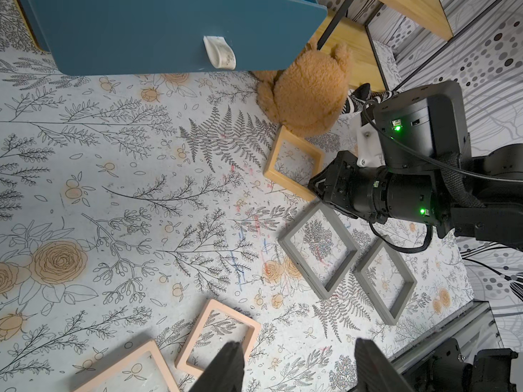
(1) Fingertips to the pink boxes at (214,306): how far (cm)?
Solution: ~20.5 centimeters
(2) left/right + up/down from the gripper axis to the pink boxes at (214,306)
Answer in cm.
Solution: left by 9.1 centimeters, then down by 12.3 centimeters
